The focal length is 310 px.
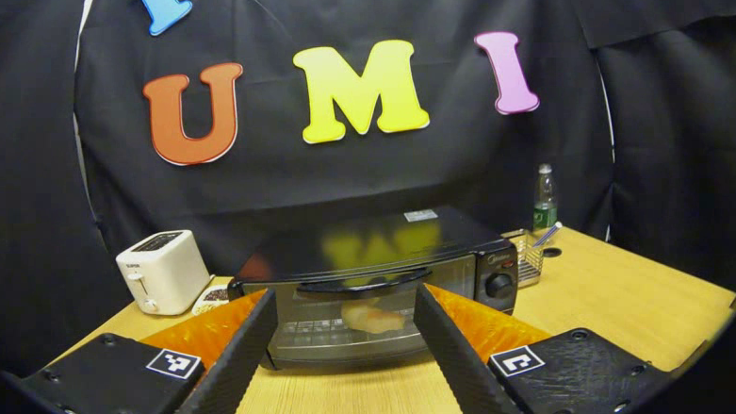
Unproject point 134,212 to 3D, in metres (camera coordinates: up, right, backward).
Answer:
(-0.055, -0.748, -0.762)

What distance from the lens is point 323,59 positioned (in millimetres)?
760

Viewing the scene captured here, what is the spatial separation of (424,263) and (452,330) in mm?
213

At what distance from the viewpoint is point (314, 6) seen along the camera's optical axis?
0.73m

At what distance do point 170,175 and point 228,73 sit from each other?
39.8cm

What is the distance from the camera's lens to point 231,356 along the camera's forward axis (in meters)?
0.09

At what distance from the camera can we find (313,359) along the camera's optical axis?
367 mm

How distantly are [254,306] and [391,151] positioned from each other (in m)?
0.73

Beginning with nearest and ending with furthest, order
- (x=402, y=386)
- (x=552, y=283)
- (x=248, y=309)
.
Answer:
(x=248, y=309)
(x=402, y=386)
(x=552, y=283)

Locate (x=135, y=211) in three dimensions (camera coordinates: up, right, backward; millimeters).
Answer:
(-51, -743, -762)

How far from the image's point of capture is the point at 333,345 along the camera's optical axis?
363 mm

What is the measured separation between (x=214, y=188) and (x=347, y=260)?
0.61m

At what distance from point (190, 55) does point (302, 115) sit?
456mm

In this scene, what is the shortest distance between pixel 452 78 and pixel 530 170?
417 millimetres

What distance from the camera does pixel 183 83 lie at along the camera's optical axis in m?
0.72

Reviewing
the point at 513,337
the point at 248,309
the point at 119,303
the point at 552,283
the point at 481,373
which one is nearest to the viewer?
the point at 481,373

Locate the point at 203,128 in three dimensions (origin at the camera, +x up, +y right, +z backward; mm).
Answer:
(248, -487, -764)

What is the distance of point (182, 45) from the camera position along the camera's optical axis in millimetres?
700

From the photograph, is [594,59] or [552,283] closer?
[552,283]

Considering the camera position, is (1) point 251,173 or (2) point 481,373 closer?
(2) point 481,373

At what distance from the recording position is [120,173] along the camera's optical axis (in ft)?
2.35

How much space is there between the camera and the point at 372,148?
813 millimetres

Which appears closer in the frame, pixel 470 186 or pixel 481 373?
pixel 481 373
